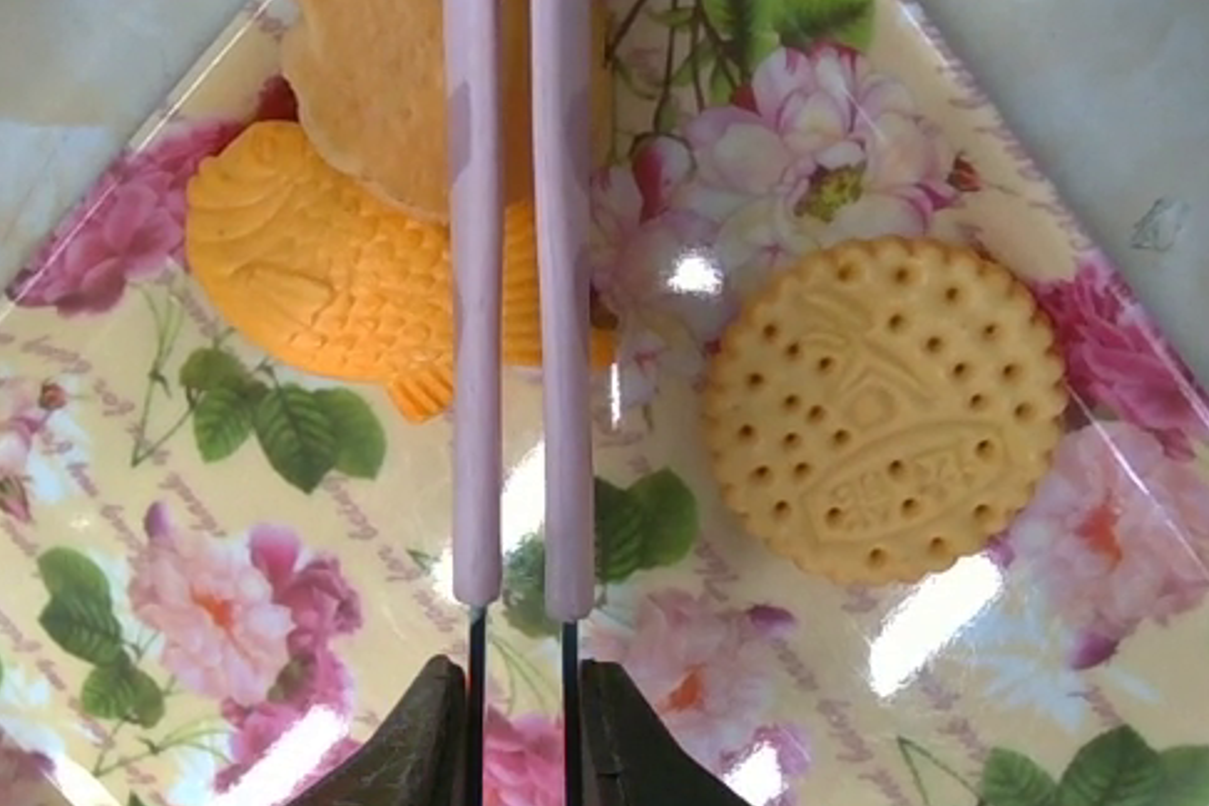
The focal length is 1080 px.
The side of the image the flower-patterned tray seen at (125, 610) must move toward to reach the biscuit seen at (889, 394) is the right.
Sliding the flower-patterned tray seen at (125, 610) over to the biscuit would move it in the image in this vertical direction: up.
